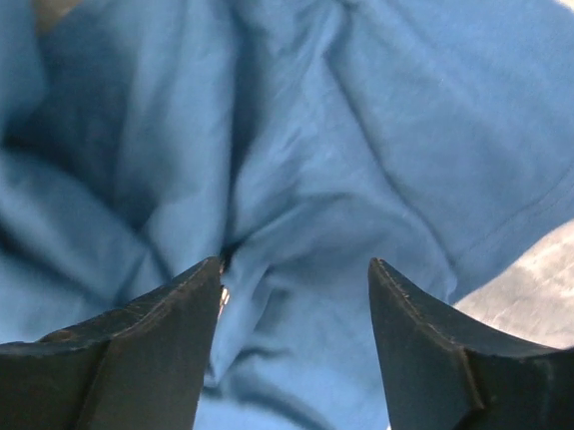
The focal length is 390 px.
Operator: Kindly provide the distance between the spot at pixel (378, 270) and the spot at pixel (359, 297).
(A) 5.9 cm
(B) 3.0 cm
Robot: (A)
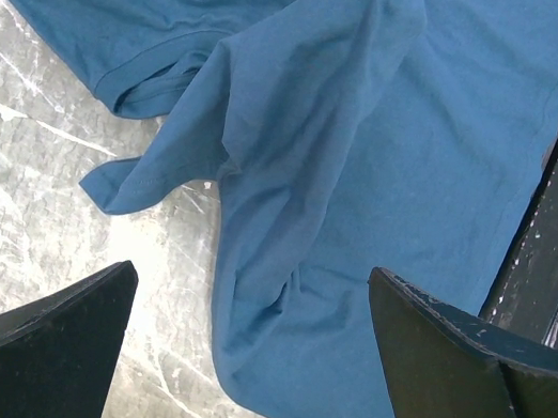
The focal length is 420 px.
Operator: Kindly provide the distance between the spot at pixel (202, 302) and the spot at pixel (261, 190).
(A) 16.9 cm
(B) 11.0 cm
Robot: (B)
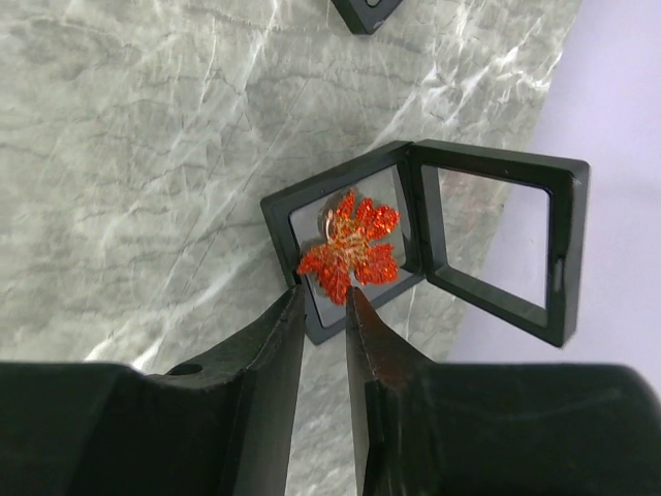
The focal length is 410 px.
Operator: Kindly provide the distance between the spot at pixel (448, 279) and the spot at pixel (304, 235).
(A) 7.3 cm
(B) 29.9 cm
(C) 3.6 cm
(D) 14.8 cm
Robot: (A)
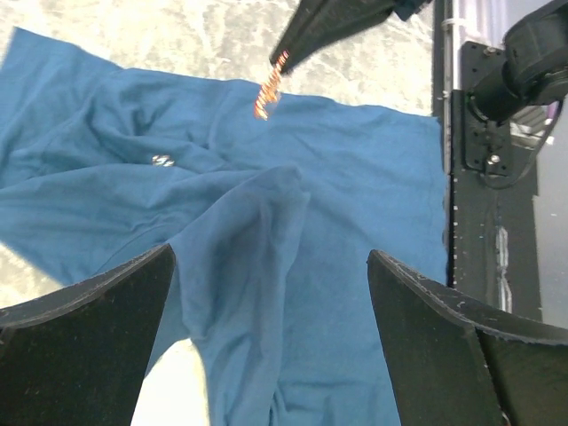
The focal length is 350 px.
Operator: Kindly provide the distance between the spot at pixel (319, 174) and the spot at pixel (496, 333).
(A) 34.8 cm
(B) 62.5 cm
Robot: (A)
